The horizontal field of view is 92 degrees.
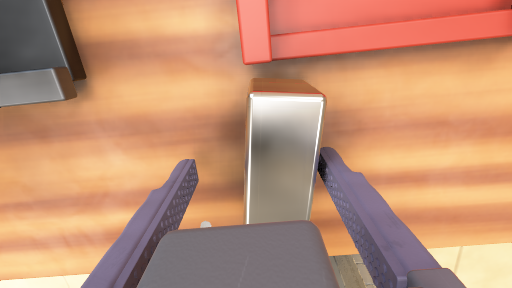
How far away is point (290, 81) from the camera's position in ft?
0.517

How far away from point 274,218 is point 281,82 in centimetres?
8.1

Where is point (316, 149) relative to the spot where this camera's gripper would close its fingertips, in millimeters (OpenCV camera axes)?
(31, -11, -39)

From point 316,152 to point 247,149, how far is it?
3.6 cm

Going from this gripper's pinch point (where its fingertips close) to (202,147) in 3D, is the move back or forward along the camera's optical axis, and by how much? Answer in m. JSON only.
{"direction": "forward", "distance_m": 0.025}

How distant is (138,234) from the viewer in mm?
98

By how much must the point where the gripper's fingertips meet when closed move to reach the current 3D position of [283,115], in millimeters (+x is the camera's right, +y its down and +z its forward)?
(13, -28, -46)

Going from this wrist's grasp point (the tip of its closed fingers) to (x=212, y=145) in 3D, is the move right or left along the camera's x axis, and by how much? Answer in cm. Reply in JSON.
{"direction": "left", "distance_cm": 3.4}

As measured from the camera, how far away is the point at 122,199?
21.0 centimetres

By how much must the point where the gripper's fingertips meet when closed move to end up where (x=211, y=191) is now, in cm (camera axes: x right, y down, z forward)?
(-3.7, 2.6, 3.9)

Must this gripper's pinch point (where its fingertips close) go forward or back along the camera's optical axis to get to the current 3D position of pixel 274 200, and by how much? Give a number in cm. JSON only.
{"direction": "back", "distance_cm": 2.8}

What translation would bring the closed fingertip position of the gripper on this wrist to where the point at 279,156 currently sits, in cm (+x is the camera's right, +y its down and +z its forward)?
(1.2, -0.7, -3.8)

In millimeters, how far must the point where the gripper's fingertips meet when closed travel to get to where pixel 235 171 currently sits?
37

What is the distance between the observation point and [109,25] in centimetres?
16.2

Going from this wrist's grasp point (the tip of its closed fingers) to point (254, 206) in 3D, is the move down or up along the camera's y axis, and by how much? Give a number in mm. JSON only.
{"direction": "down", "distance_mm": 22}

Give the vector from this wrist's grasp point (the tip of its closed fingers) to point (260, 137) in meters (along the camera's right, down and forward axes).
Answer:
(0.002, -0.017, -0.042)

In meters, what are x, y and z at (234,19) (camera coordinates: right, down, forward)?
(-0.014, -0.080, 0.160)

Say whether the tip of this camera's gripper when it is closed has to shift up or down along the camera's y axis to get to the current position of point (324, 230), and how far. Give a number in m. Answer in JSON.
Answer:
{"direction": "down", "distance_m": 0.063}

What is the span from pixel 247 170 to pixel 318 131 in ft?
0.139

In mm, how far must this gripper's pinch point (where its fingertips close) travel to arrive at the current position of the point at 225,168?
40
